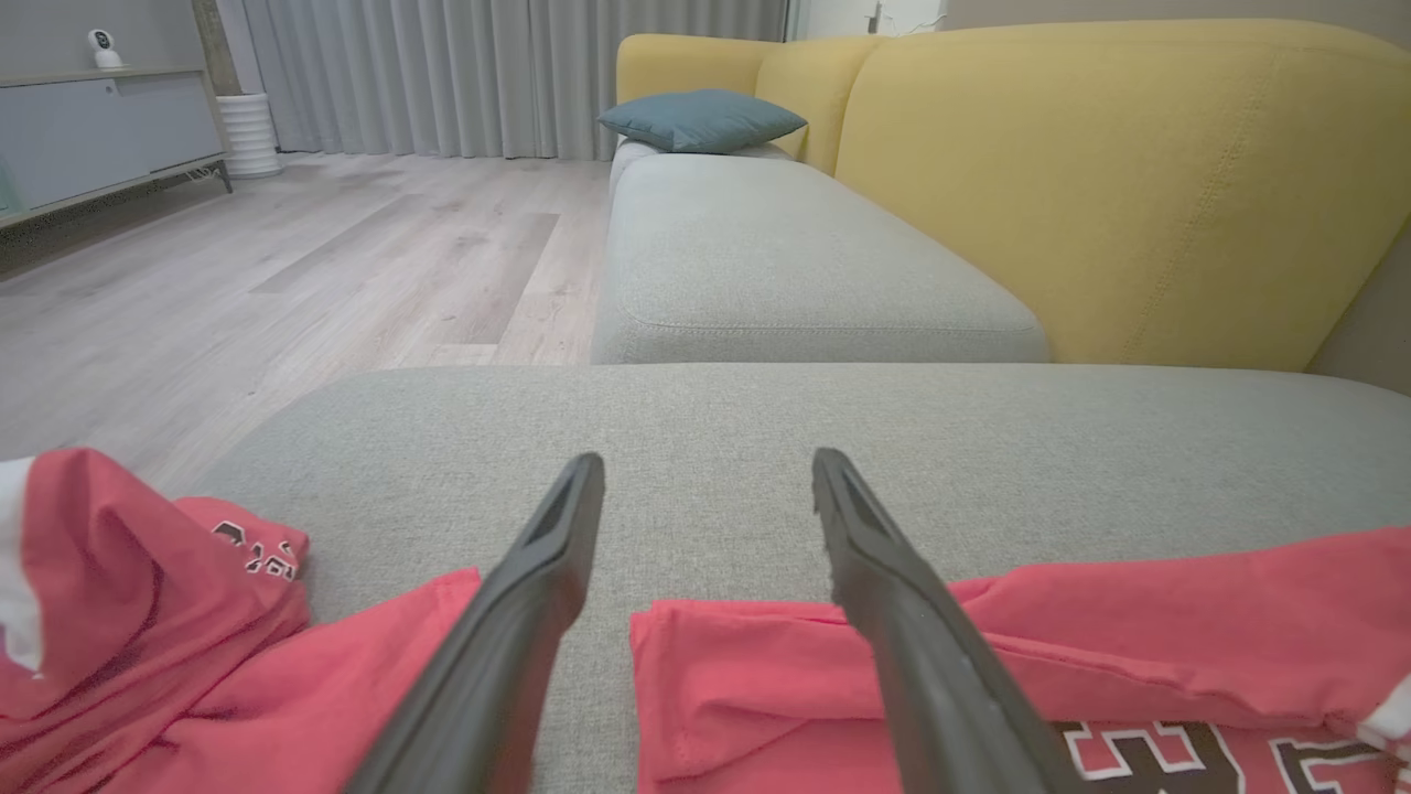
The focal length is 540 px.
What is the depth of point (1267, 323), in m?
0.590
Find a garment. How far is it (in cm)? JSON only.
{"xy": [772, 684], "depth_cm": 18.7}
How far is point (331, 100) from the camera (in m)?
3.047
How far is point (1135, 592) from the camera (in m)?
0.218
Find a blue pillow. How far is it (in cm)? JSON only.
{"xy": [701, 118], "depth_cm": 152.7}
